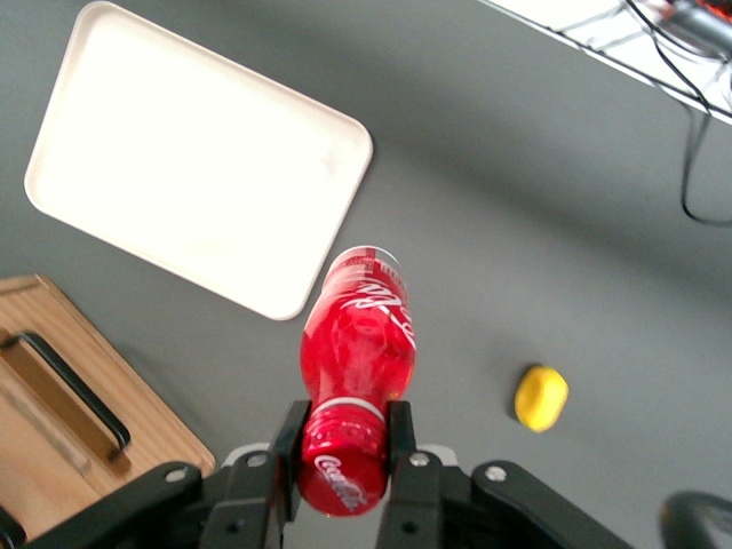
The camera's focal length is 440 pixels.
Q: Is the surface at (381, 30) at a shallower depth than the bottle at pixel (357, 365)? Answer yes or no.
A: no
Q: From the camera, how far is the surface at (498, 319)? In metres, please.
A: approximately 0.573 metres
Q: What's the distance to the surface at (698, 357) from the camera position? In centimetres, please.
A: approximately 57.7 centimetres
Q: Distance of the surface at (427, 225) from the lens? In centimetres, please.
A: approximately 55.7 centimetres
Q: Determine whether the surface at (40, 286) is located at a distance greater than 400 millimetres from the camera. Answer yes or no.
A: yes
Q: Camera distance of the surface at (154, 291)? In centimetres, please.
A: approximately 57.7 centimetres
